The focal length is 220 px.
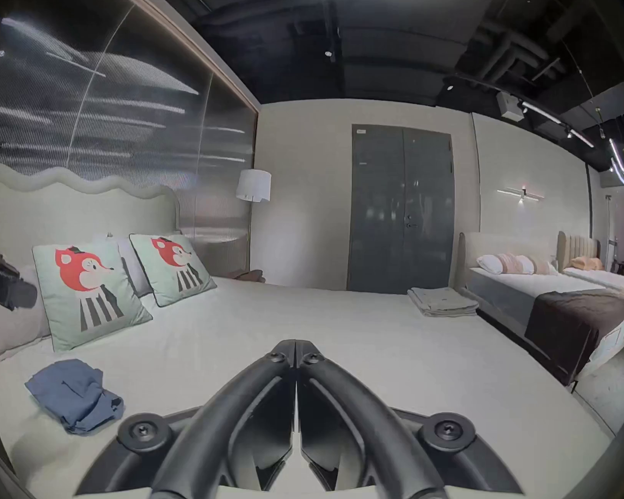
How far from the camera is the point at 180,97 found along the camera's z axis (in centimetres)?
132.0

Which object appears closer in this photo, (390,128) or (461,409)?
(461,409)

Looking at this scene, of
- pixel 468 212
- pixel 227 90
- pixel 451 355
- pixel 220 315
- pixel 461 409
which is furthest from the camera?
pixel 468 212

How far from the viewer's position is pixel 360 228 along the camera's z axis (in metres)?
2.764

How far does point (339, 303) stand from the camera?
41.50 inches

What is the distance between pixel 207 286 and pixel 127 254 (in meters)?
0.475

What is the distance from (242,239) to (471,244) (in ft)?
9.811

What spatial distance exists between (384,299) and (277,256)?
2025 mm

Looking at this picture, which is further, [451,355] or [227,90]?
[227,90]

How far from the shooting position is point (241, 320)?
0.791 meters

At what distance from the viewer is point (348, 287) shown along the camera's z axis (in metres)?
2.855

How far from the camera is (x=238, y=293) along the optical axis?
1101mm

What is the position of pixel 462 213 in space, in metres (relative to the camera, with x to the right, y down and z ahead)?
(2.071, -0.493, 2.513)

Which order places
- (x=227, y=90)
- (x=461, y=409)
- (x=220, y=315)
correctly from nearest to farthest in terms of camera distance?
(x=461, y=409), (x=220, y=315), (x=227, y=90)

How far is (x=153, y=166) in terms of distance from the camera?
1.221 meters

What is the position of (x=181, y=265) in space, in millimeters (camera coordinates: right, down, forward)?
(-672, 86, 988)

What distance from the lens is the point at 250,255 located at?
302.5cm

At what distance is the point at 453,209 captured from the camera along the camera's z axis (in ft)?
8.310

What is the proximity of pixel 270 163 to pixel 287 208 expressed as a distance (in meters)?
0.700

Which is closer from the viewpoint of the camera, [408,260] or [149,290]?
[149,290]

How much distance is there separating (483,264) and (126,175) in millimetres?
3546

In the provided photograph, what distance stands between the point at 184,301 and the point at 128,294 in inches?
12.95

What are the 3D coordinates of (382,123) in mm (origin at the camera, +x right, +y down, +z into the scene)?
(980, -1718, 2579)
